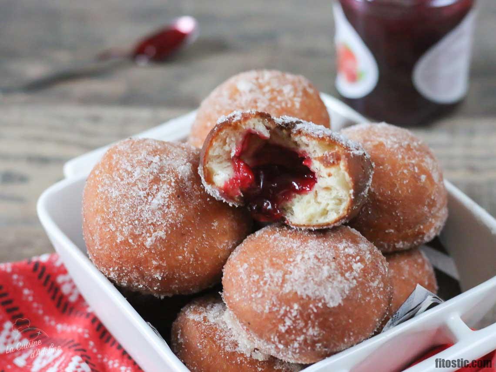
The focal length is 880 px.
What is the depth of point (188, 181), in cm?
35.4
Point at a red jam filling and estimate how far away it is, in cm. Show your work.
Location: (269, 176)
Edge pixels: (233, 163), (309, 190)
Size in pixels = √((309 − 233)² + (190 − 163)²) = 81 px
Real size ≈ 3.2 cm
Distance from the camera = focal length × real size ÷ size in pixels = 880 × 3.2 ÷ 81 = 34.8 cm
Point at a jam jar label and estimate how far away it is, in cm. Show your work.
Location: (447, 65)
Edge pixels: (430, 99), (474, 10)
Size in pixels = √((474 − 430)² + (99 − 10)²) = 99 px
Real size ≈ 6.2 cm
Distance from the camera = focal length × real size ÷ size in pixels = 880 × 6.2 ÷ 99 = 55.1 cm
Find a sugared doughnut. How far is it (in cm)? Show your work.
Location: (286, 169)
Edge pixels: (202, 148), (367, 190)
Size in pixels = √((367 − 202)² + (190 − 148)²) = 170 px
Real size ≈ 6.6 cm
Distance from the camera = focal length × real size ÷ size in pixels = 880 × 6.6 ÷ 170 = 34.2 cm
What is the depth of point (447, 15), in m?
0.509
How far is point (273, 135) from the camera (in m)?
0.345
